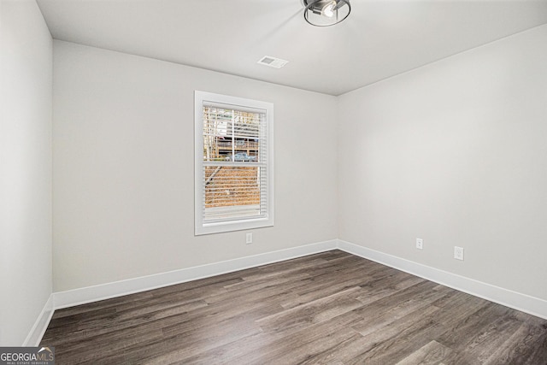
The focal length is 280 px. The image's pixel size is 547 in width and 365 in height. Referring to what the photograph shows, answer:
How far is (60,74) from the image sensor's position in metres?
2.54

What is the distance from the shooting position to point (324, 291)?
290 centimetres

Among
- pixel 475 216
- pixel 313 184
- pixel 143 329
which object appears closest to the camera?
pixel 143 329

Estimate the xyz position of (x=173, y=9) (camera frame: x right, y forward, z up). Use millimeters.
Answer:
(-758, 2105, 1314)

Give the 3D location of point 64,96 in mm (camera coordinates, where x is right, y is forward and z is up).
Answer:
(-1932, 2557, 798)

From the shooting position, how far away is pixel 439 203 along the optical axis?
3082 millimetres

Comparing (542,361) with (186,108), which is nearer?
(542,361)

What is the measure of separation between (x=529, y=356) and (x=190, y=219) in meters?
3.09

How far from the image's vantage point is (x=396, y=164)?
3580 mm

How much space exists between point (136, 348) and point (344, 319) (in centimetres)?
162

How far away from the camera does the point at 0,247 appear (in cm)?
142

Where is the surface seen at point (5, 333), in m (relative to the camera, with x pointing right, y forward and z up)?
(-1.42, 1.47, -0.80)

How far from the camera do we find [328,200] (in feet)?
14.4

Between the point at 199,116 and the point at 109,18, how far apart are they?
1238 mm

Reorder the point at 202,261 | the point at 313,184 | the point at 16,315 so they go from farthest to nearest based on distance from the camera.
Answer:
the point at 313,184 → the point at 202,261 → the point at 16,315

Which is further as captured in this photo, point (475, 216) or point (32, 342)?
point (475, 216)

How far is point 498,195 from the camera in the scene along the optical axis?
2607 mm

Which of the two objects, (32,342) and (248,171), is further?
(248,171)

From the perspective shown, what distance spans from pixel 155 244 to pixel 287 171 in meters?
1.95

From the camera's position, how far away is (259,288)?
297cm

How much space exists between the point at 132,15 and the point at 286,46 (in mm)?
1352

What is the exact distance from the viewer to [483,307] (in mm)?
2523

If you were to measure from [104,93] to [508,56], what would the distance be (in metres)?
3.83
